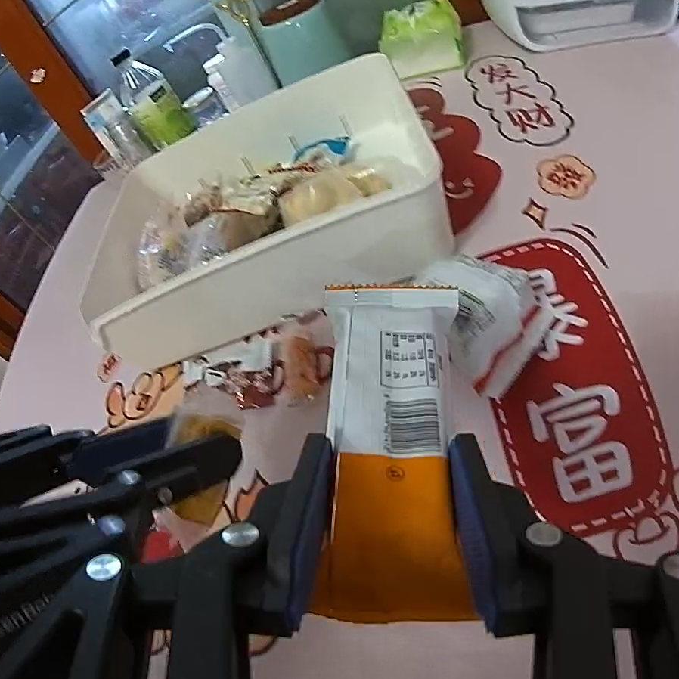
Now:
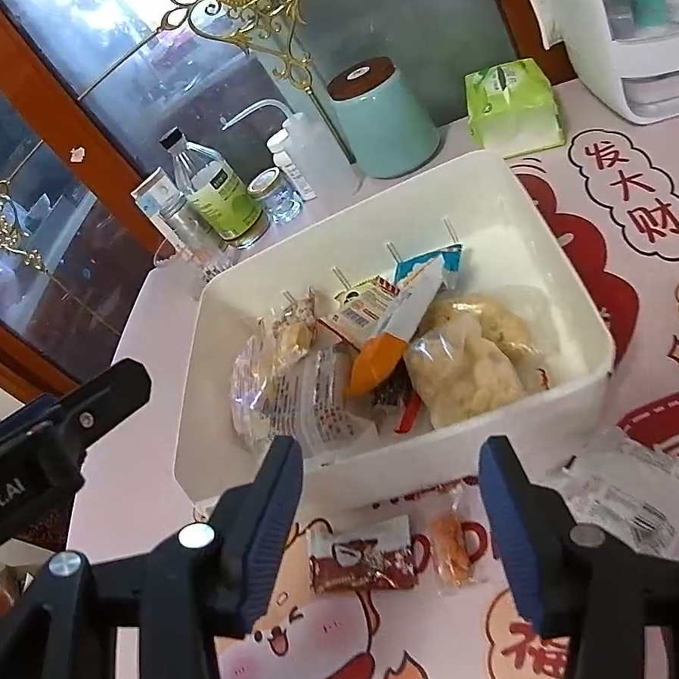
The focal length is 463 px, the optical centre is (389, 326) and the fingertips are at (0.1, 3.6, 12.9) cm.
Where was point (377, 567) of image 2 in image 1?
[238, 385]
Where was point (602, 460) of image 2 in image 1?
[433, 271]
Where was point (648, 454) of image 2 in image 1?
[474, 262]
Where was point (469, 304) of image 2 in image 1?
[343, 170]
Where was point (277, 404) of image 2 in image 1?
[174, 255]
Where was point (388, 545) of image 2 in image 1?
[249, 366]
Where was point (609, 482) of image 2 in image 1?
[436, 282]
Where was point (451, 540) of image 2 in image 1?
[301, 355]
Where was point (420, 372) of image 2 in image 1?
[289, 214]
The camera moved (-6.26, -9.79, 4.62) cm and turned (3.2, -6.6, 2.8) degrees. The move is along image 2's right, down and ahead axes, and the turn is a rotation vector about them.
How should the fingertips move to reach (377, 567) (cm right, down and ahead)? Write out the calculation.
In image 1: (238, 385)
Lens distortion: too large to triangulate
Estimated depth ≈ 28.4 cm
Right of the camera ≈ -0.8 cm
Down from the camera ≈ 16.4 cm
From the fingertips = (right, down, depth) - fingertips = (-0.8, 16.4, 28.4) - (0.1, 3.6, 12.9) = (-0.9, 12.8, 15.5) cm
Between the fingers? no
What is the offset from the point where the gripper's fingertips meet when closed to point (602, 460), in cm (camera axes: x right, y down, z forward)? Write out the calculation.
In image 1: (433, 271)
Lens distortion: too large to triangulate
Estimated depth ≈ 22.9 cm
Right of the camera ≈ 11.7 cm
Down from the camera ≈ 7.4 cm
From the fingertips = (right, down, depth) - fingertips = (11.7, 7.4, 22.9) - (0.1, 3.6, 12.9) = (11.6, 3.8, 10.0) cm
Between the fingers? no
